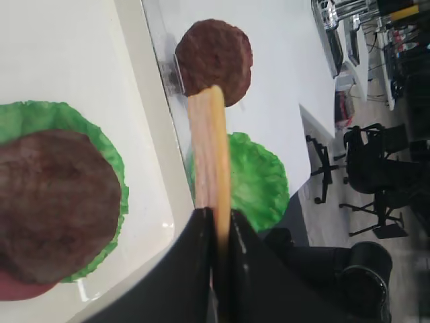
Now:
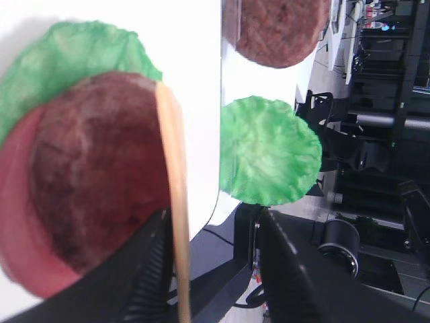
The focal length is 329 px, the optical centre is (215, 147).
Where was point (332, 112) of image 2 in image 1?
[388, 142]
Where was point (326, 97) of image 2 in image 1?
[376, 129]
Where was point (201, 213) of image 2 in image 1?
hidden
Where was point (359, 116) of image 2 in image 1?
[427, 141]
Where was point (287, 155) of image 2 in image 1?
[259, 179]
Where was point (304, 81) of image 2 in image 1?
[326, 116]
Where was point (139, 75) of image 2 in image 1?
[58, 130]
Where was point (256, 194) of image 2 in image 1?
hidden
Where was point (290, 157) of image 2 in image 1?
[261, 180]
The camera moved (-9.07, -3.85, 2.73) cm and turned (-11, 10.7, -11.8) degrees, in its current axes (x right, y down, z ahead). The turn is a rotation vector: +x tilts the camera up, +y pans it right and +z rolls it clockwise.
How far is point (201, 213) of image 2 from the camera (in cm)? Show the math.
In image 1: hidden, so can't triangulate
Estimated depth ≈ 29.4 cm
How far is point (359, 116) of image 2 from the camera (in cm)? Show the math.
In image 1: (427, 141)
Lens distortion: small
Without the rotation = (427, 141) rotated by (11, -10.7, 11.8) degrees = (354, 115)
Shift in x = 354 - 359 = -5 px, too small to triangulate
Estimated depth ≈ 599.9 cm
